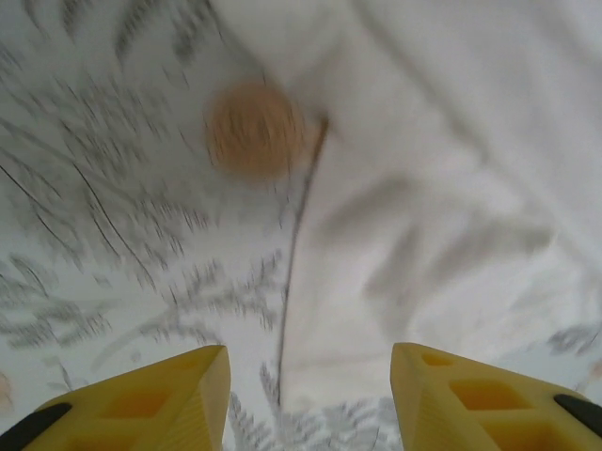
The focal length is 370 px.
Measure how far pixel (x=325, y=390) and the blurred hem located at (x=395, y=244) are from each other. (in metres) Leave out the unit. 0.075
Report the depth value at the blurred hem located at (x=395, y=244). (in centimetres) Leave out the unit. 17.0
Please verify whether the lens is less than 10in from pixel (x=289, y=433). yep
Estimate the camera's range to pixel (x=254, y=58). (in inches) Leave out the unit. 5.8
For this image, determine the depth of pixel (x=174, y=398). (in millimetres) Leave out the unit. 65
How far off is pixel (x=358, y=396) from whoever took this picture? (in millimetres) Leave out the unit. 174
